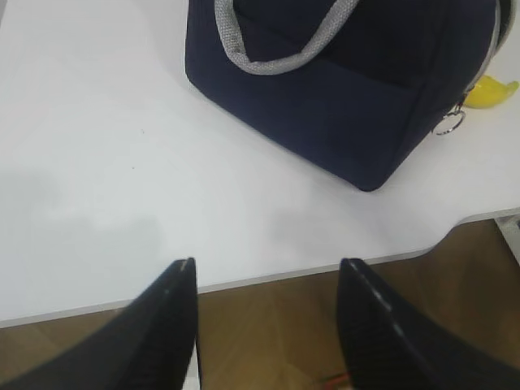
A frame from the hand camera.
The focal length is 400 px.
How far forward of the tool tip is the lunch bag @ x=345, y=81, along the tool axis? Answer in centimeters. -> Approximately 19.3 centimeters
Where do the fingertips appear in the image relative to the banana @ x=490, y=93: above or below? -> Below
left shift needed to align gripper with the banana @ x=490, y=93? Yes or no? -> No
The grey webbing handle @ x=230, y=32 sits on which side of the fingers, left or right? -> Left
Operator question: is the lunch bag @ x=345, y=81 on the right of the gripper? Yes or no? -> Yes
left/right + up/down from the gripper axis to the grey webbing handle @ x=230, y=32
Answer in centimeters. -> 2.5 centimeters to the left, then 6.9 centimeters up
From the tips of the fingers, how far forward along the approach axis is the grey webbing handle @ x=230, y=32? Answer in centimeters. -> Approximately 21.1 centimeters
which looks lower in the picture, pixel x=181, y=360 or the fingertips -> Pixel x=181, y=360
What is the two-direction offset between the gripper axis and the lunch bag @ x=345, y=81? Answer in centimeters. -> 5.8 centimeters to the right, then 3.7 centimeters up
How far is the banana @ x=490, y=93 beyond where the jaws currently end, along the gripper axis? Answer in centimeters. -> Approximately 31.4 centimeters
